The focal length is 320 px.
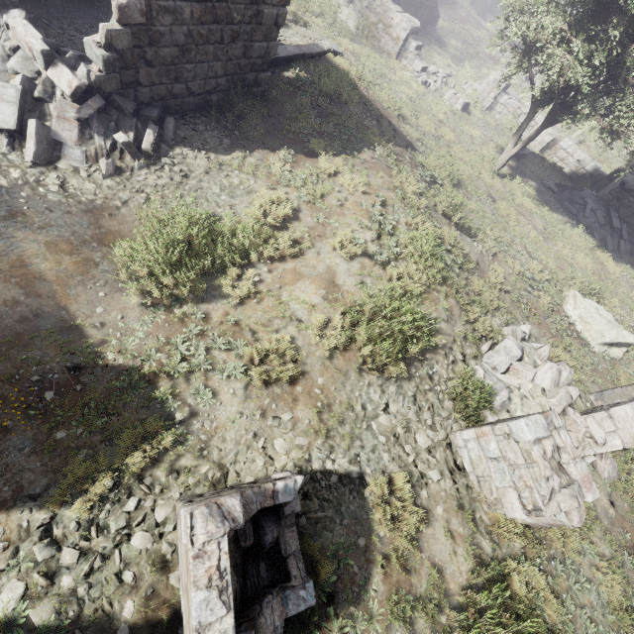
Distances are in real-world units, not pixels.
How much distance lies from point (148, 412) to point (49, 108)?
6.62m

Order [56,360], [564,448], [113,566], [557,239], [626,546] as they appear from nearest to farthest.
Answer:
[113,566] → [56,360] → [564,448] → [626,546] → [557,239]

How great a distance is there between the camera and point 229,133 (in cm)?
881

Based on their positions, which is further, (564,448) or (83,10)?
(83,10)

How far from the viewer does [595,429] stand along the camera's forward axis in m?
6.53

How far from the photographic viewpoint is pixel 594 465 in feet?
22.3

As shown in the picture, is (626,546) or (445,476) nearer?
(445,476)

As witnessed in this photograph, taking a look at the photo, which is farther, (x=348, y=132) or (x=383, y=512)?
(x=348, y=132)

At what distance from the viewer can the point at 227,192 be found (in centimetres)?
770

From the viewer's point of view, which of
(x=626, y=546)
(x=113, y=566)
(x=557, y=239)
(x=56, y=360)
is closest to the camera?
(x=113, y=566)

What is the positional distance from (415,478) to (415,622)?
5.67 ft

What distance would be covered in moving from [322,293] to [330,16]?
19709mm

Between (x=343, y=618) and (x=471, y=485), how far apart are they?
9.59ft

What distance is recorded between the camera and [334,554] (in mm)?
4223

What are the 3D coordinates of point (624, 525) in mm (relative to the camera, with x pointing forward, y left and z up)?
(6289, -6102, -4137)

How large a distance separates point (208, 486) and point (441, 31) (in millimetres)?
42165

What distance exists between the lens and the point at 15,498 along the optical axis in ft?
11.8

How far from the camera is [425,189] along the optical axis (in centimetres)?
1040

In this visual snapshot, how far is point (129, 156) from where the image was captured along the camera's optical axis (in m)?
7.16

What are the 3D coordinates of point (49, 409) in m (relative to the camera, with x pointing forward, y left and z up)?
(4.22, 3.57, -1.23)

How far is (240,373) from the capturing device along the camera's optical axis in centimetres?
529

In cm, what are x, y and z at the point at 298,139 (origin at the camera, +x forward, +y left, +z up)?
(948, 55, 532)

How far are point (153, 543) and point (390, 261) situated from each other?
6410 mm
